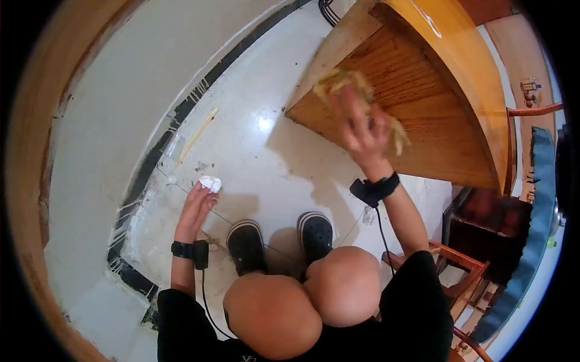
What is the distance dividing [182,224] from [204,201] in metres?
0.09

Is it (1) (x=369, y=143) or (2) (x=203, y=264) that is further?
(2) (x=203, y=264)

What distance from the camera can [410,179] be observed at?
764 mm

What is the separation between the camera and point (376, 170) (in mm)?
308

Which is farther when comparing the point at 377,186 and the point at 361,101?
the point at 377,186

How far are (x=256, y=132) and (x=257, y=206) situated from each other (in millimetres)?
228

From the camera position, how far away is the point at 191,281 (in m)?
0.34

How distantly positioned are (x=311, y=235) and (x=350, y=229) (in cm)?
18.5

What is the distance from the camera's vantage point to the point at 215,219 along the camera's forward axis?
1.780ft

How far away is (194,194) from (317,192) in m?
0.38

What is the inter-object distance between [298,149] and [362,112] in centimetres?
36.3

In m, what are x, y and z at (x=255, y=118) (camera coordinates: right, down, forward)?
(-0.096, -0.161, 0.537)

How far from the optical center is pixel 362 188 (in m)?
0.35

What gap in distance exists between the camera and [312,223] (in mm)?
555

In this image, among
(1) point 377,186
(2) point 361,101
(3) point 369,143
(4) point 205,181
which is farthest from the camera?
(4) point 205,181

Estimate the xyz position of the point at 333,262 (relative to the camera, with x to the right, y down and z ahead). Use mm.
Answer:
(59, 115, 212)

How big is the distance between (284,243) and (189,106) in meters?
0.52

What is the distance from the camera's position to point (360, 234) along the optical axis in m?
0.67

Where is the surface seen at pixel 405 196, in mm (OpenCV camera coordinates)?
(230, 48, 307)

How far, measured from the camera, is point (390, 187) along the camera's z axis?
312mm

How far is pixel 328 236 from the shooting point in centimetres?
56.4

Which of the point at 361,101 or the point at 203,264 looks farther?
the point at 203,264

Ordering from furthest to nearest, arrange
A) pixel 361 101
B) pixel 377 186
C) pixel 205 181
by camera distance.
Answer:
1. pixel 205 181
2. pixel 377 186
3. pixel 361 101
